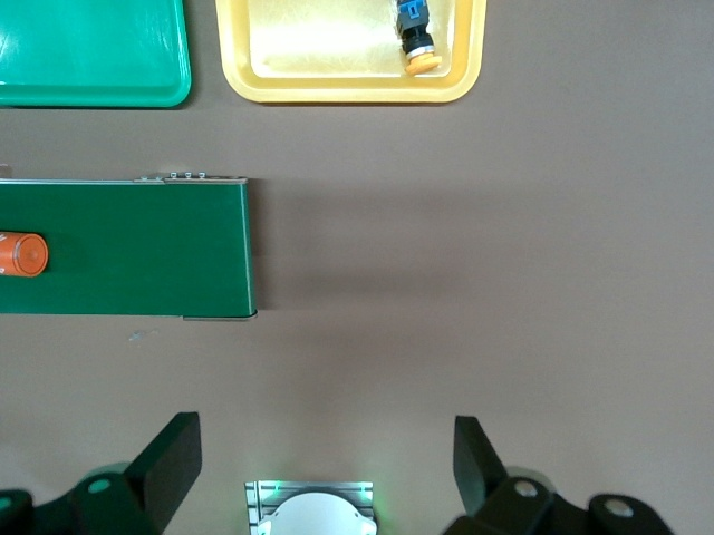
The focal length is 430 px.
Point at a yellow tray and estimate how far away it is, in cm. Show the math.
Position in the image: (288, 50)
Edge pixels: (221, 51), (481, 51)
Apparent size = 481 - 221 = 260 px
True size ≈ 26.5 cm
Distance = focal length * true size / apparent size = 430 * 26.5 / 260 = 43.8 cm
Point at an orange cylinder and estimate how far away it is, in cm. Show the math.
Position in the image: (23, 251)
Edge pixels: (22, 275), (25, 233)
Apparent size = sqrt((25 - 22)^2 + (275 - 233)^2) = 42 px
True size ≈ 4.4 cm
Distance = focal length * true size / apparent size = 430 * 4.4 / 42 = 45.0 cm
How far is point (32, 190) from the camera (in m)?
0.441
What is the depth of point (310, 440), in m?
0.638
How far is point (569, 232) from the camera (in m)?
0.527
